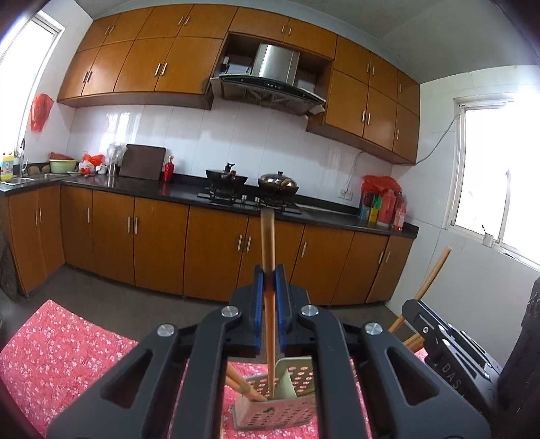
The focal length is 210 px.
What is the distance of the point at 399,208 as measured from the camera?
168.8cm

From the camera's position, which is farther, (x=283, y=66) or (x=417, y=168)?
(x=417, y=168)

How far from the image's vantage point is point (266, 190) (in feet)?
5.112

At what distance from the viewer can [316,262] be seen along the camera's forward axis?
1.492 m

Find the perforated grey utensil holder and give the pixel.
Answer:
(277,414)

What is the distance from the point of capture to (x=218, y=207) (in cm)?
126.3

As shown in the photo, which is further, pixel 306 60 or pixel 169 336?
pixel 306 60

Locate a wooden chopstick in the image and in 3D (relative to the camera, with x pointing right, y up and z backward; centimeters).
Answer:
(267, 243), at (-0.1, -1.2, -10.8)

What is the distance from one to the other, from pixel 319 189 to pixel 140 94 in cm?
185.6

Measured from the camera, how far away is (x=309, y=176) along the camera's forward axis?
1.935m

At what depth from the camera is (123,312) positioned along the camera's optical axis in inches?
40.49

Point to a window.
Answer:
(498,176)

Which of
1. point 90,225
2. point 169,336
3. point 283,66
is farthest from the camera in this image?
point 283,66

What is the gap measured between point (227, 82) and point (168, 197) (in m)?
0.902

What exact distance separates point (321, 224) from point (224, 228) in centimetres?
66.6

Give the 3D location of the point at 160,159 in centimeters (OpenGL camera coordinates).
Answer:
(-94.6, 53.0, -158.5)

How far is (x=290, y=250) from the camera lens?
142.9 cm

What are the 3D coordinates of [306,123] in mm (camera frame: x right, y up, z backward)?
(353, 927, -1805)

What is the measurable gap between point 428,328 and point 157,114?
211.7cm

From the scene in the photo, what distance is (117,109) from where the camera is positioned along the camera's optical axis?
1.421 m
